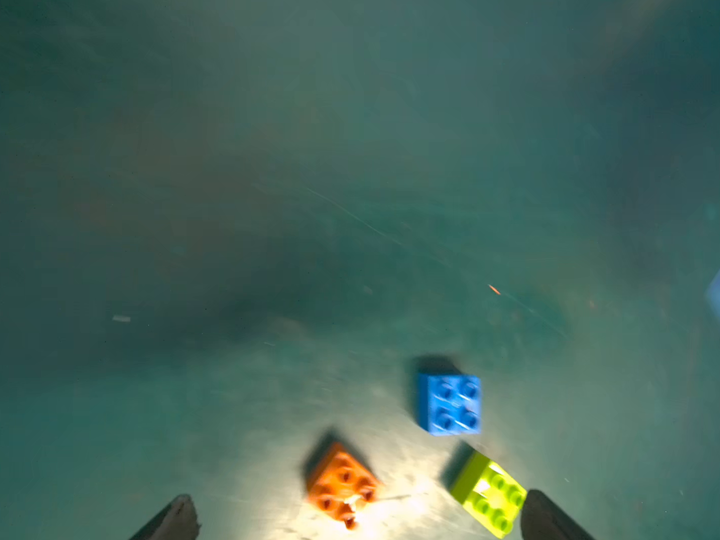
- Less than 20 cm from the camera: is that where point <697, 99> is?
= No
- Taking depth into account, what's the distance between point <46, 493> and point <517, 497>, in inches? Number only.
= 10.1
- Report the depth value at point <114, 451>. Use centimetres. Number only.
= 16.9
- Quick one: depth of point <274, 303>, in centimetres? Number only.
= 19.5
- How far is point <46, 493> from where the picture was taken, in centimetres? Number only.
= 16.0
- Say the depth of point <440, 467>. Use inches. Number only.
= 8.1
